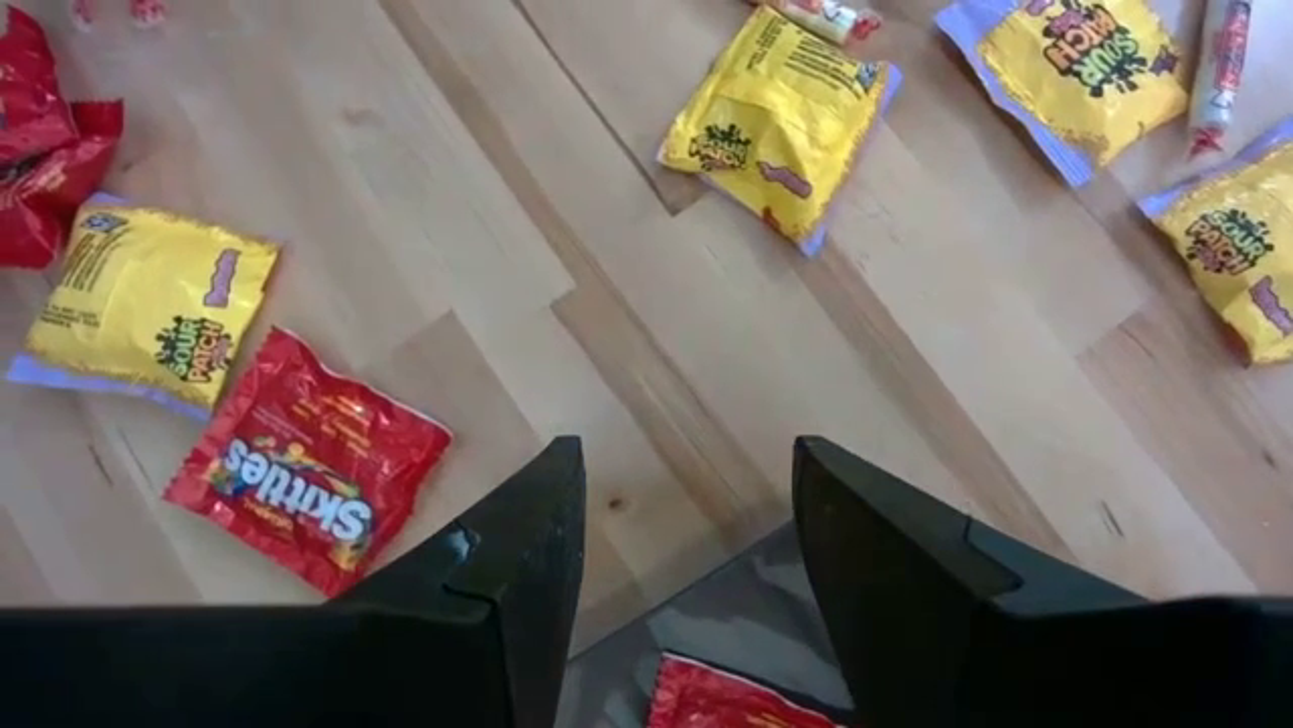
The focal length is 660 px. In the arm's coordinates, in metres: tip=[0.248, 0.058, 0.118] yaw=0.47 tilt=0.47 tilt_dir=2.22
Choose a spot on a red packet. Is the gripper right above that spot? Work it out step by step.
Red packet: pixel (730, 696)
Spot straight below the gripper: (706, 449)
Error right in the picture ≈ 0.007 m
Error up in the picture ≈ -0.081 m
Picture right, in the arm's axes = (cos(yaw), sin(yaw)) = (cos(0.47), sin(0.47)) = (0.892, 0.453)
Picture up, in the arm's axes = (-sin(yaw), cos(yaw)) = (-0.453, 0.892)
Move = error right · picture right + error up · picture up = 0.007 · (0.892, 0.453) + (-0.081) · (-0.453, 0.892) = (0.043, -0.069) m
Target = tip + move = (0.248, 0.058) + (0.043, -0.069) = (0.291, -0.011) m
Distance to move = √(0.043² + (-0.069)²) = 0.081 m
Lined up (within 0.02 m)? 0.081 ≥ 0.02, so no
